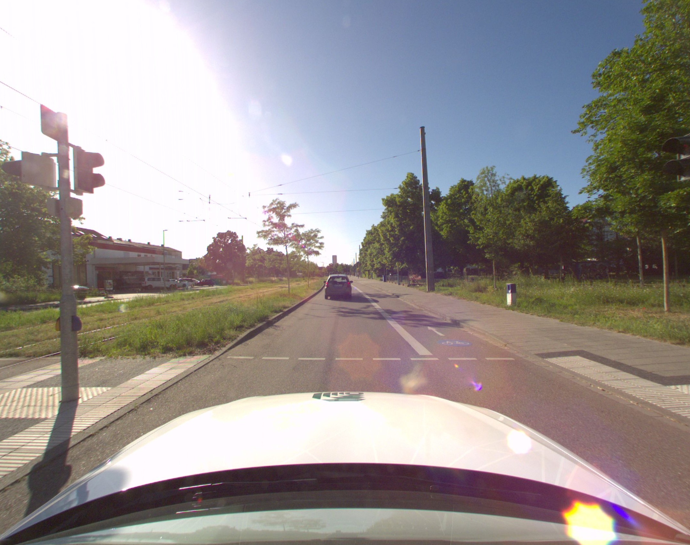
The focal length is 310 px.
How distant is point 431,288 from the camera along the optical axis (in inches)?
883

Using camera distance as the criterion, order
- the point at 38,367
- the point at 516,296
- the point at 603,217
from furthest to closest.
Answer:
the point at 516,296
the point at 603,217
the point at 38,367

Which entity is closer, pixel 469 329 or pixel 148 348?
pixel 148 348

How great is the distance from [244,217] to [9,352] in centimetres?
1715

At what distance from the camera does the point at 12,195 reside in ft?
92.0

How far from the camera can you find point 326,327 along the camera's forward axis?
910 cm

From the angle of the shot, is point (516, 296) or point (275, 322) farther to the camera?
point (516, 296)

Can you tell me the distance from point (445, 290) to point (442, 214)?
835 inches

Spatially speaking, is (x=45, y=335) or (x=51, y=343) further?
(x=45, y=335)

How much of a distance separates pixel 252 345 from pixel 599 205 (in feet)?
34.7

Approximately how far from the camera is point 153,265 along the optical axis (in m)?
56.1

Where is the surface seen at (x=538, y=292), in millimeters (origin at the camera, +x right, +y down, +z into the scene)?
(8554, 859, 14276)

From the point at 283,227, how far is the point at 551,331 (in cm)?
1379

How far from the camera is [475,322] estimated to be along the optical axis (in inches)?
368

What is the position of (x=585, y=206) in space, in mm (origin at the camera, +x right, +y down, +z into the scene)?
(7264, -1965, 9796)

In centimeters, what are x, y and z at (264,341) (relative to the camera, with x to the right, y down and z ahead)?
(-192, 160, 731)

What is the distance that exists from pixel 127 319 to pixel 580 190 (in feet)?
51.8

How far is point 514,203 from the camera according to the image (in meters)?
37.3

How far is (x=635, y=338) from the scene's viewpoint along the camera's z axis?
6.52 metres

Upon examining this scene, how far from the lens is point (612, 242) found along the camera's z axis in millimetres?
30757

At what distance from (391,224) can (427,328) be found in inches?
871

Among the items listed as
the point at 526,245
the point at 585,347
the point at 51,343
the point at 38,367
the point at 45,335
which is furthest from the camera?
the point at 526,245

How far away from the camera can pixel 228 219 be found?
22.4 m
